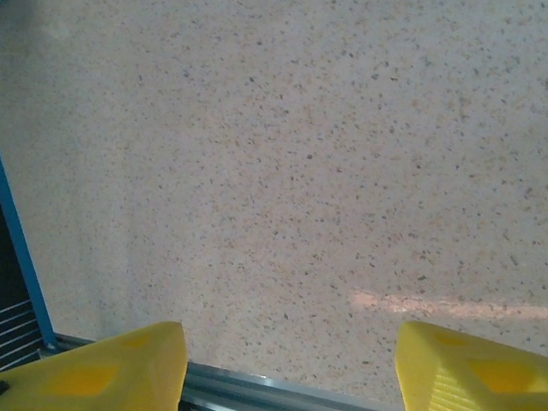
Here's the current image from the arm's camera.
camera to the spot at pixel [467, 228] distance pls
0.223 m
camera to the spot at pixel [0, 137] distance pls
0.595 m
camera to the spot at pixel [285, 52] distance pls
0.267 m
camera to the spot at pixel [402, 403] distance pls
0.278 m
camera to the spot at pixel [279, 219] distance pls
0.306 m
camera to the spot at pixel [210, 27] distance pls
0.301 m
